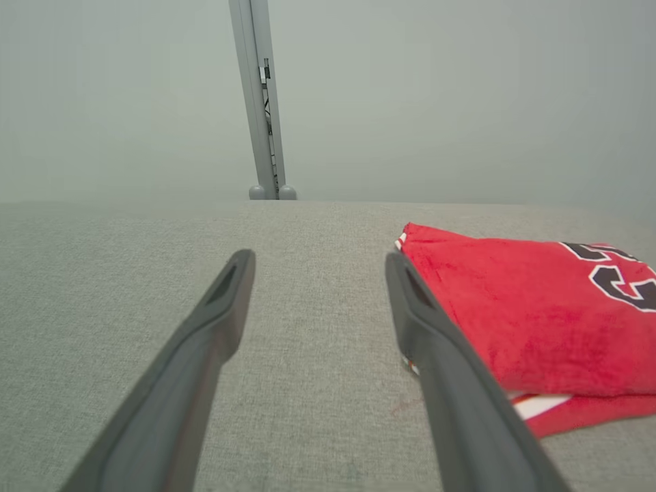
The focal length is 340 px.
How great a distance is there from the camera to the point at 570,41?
53.1 centimetres

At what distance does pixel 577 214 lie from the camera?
410mm

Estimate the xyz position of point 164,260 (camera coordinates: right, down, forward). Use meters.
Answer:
(-0.164, 0.014, 0.329)

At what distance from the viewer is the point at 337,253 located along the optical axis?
33.1 centimetres

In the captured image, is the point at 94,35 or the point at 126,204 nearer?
the point at 126,204

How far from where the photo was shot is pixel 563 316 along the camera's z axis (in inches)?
8.64

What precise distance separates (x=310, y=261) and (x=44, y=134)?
81.5cm

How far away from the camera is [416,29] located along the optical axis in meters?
0.550

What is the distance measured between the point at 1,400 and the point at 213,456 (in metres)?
0.160

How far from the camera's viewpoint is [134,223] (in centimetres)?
40.2

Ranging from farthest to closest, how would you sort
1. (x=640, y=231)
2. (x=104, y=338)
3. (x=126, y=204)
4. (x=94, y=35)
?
(x=94, y=35)
(x=126, y=204)
(x=640, y=231)
(x=104, y=338)

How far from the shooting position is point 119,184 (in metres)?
0.798

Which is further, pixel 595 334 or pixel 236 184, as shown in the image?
pixel 236 184

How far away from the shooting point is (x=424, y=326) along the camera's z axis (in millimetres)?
79

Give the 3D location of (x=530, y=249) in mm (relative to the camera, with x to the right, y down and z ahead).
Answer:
(169, 2, 277)

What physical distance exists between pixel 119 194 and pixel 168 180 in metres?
0.149

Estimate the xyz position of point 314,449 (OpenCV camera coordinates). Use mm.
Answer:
(-8, 115, 187)

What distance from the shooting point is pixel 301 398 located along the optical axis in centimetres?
20.9

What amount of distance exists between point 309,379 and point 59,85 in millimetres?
830

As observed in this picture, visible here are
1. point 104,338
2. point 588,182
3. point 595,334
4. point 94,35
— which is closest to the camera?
point 595,334

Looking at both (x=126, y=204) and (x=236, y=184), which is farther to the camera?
(x=236, y=184)

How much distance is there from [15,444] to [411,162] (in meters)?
0.684

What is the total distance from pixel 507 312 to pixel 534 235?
175mm
